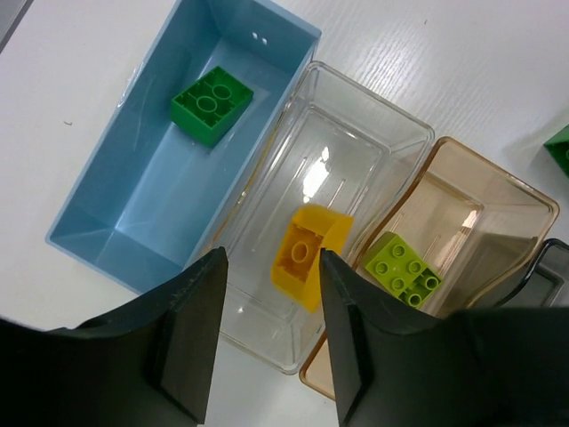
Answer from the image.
### in the photo, does the blue container at (140, 211) have to go down or up to get to the green brick at (206, 110)?
Up

### To get to the yellow lego at (316, 227) in this view, which way must the green brick at (206, 110) slide, left or right?
Right

### jaws right of the blue container at (140, 211)?
Yep

